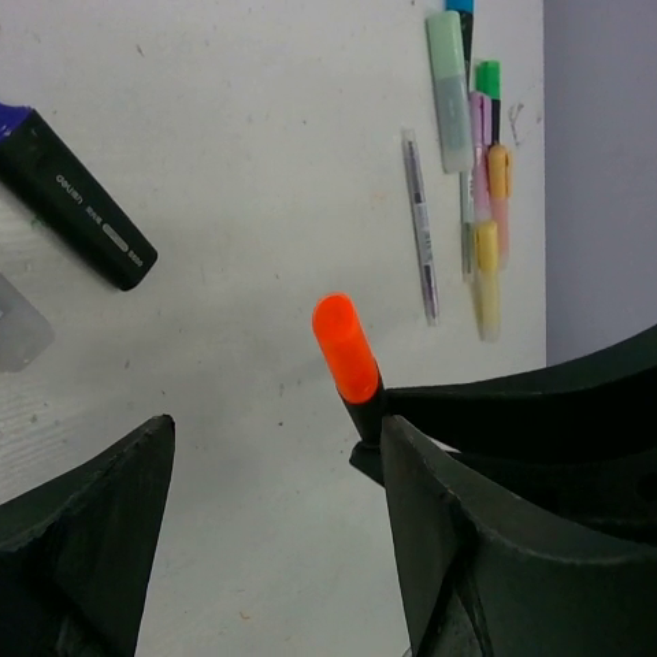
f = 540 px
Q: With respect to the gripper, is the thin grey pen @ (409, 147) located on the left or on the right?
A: Relative to the end effector, the thin grey pen @ (409, 147) falls on the right.
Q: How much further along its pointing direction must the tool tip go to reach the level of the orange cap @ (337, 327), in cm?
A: The axial distance from the jaws to the orange cap @ (337, 327) is 4.2 cm.
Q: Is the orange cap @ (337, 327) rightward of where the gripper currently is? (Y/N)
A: Y.
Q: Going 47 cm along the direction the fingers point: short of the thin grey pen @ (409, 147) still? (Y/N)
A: N.
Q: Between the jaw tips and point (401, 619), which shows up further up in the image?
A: The jaw tips are further up in the image.
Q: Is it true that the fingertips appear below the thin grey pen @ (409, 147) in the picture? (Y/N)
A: Y.
